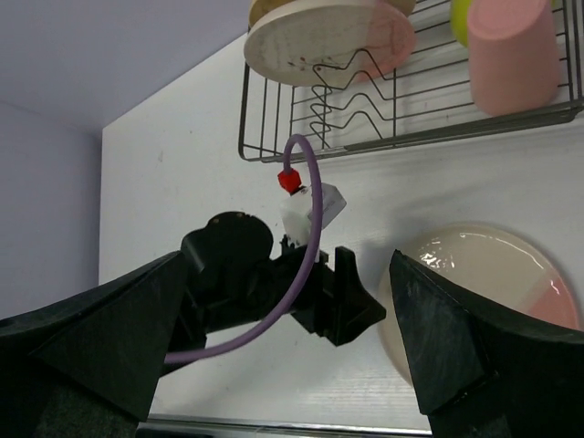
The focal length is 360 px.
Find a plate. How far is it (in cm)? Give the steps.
Pixel: (307, 34)
Endpoints: (245, 43), (414, 43)
Size in pixels = 414 − 245 = 169 px
Real size ≈ 20.1 cm
Distance = focal length × real size / size in pixels = 360 × 20.1 / 169 = 42.8 cm
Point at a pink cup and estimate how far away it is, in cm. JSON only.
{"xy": [514, 54], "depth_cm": 31.0}
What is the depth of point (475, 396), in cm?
7.8
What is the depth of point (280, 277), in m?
0.344
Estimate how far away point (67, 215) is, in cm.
88.1
